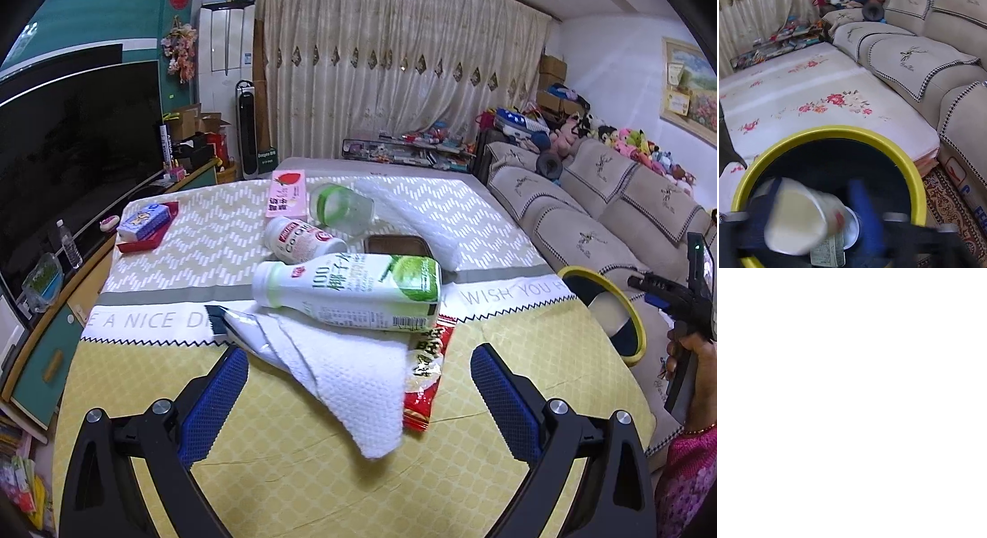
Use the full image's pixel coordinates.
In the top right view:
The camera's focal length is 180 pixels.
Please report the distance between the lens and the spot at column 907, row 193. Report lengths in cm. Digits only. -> 20.7
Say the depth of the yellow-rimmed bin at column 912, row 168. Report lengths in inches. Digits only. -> 8.2
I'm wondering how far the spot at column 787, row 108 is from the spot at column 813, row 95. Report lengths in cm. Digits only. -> 20.2
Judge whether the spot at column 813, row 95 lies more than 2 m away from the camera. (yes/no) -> no
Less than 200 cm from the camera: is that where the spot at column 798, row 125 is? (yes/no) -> yes
